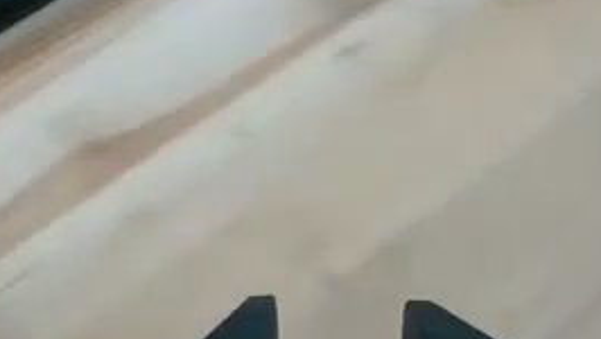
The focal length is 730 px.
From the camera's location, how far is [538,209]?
11.27 inches

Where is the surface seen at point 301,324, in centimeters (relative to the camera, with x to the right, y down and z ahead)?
(0.0, 5.6, 26.4)

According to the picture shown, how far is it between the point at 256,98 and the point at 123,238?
0.267 feet

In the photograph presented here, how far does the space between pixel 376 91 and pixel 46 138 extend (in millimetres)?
139

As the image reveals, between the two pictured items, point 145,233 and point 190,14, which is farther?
point 190,14

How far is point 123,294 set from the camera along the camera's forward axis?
269mm

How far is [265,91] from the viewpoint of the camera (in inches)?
12.28

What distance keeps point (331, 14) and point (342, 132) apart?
6.1 cm

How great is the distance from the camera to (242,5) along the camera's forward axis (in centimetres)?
33.4

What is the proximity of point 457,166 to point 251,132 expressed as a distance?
0.084 m

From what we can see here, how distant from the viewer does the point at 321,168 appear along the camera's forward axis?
0.966 ft

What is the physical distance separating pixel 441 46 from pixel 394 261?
0.336 feet

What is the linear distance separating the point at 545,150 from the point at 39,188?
204 millimetres

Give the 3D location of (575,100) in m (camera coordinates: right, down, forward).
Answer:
(0.113, -0.028, 0.310)

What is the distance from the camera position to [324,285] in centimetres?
27.1

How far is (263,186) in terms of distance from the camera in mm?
291

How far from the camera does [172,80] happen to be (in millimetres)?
315

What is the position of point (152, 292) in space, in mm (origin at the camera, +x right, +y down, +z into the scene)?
(-55, 46, 270)

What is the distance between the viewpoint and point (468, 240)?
280mm

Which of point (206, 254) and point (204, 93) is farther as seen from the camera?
point (204, 93)

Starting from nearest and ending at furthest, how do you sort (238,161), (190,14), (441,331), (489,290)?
(441,331)
(489,290)
(238,161)
(190,14)

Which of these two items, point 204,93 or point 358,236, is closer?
point 358,236

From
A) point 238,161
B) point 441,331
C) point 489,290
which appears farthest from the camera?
point 238,161
